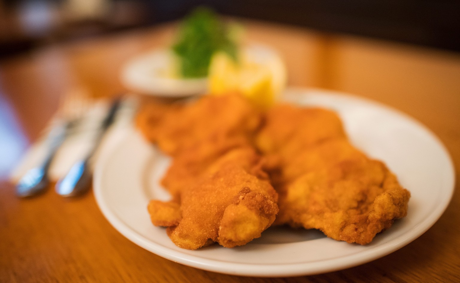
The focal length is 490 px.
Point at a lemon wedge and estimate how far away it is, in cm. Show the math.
Location: (249, 75)
Endpoints: (209, 72), (285, 78)
Size in pixels = sqrt((285 - 209)^2 + (78 - 72)^2) = 76 px
Actual size: about 7.3 cm
Distance = focal length * actual size / size in pixels = 490 * 7.3 / 76 = 47.1 cm
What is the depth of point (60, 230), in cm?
35.4
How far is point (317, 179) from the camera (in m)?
0.34
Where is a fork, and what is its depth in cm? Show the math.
Location: (55, 140)
Endpoints: (25, 196), (81, 90)
Size in pixels = sqrt((81 - 25)^2 + (196 - 90)^2) = 120 px
Actual size: about 11.5 cm
Distance = focal length * actual size / size in pixels = 490 * 11.5 / 120 = 47.0 cm
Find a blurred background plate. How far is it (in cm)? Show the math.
Location: (159, 76)
Endpoints: (124, 68), (206, 88)
Size in pixels = sqrt((206 - 124)^2 + (88 - 68)^2) = 84 px
Actual size: about 10.0 cm
Distance = focal length * actual size / size in pixels = 490 * 10.0 / 84 = 58.3 cm
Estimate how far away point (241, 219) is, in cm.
28.8
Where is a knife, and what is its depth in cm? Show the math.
Location: (83, 165)
Endpoints: (66, 195), (120, 99)
Size in pixels = sqrt((120 - 66)^2 + (195 - 99)^2) = 110 px
Actual size: about 9.0 cm
Distance = focal length * actual size / size in pixels = 490 * 9.0 / 110 = 40.1 cm
